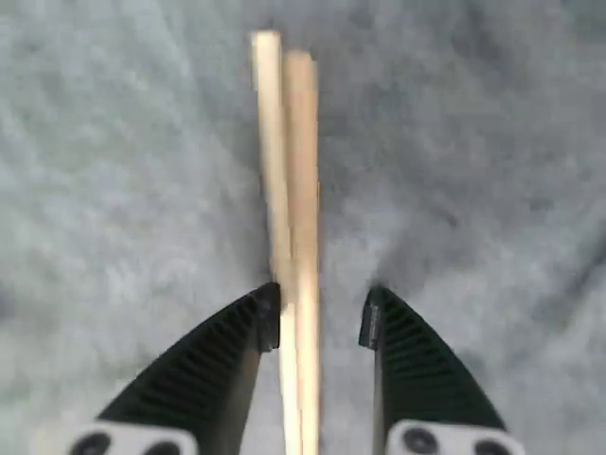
**Which is nearer to the camera, would you say: the spot at pixel 105,19 or the spot at pixel 198,286?**
The spot at pixel 105,19.

**How much is the distance from the spot at pixel 547,292 to the spot at pixel 105,19? No need to be exact. Spell it out.**
Five inches.

**So how far away from us is the spot at pixel 547,292 in this picture? No need to be exact. Spell it out.**
Five inches.

**Camera-to-spot at pixel 6,361 range? No need to be exact. Spell it out.**
Five inches.

